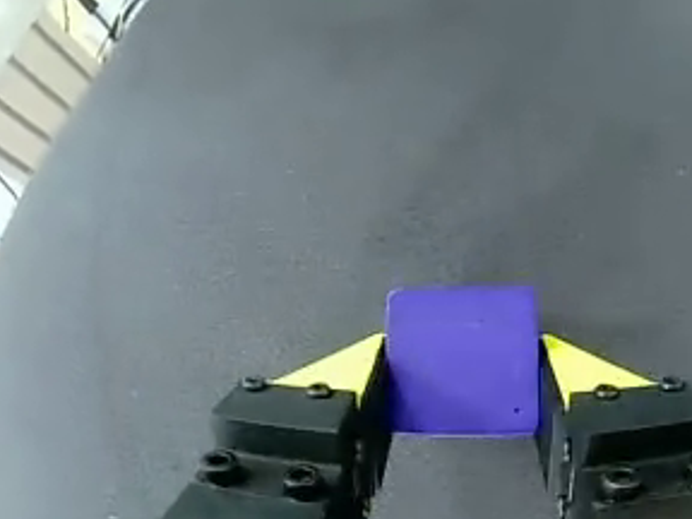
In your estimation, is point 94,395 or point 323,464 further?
point 94,395

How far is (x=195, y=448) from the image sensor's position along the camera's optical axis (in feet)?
0.502

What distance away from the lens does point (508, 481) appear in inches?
4.83

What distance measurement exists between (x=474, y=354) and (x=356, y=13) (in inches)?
5.43

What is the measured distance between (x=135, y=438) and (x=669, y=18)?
237mm

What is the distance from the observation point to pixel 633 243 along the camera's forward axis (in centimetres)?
12.5

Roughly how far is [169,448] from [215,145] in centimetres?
10.6

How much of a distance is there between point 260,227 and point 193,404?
0.205 feet

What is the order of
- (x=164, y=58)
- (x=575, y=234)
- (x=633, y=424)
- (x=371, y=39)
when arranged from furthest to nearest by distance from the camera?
(x=164, y=58), (x=371, y=39), (x=575, y=234), (x=633, y=424)

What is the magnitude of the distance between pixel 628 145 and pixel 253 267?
4.78 inches

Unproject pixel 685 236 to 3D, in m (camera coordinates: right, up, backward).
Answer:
(0.094, 0.003, -0.120)

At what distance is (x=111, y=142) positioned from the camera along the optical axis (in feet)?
0.644

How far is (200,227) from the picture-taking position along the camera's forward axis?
170mm

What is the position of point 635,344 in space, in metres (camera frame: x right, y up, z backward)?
(0.075, -0.026, -0.119)

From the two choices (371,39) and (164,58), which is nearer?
(371,39)

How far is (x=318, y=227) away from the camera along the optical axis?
156 mm

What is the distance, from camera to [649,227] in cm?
12.4

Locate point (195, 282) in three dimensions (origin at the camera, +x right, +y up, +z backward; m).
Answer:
(-0.051, -0.009, -0.166)

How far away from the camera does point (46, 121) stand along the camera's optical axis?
0.461m

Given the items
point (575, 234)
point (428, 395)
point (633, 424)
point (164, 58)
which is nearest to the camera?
point (633, 424)

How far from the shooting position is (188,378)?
15.9cm

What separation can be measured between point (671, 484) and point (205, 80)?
194 mm

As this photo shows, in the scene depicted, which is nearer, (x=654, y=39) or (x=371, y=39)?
(x=654, y=39)
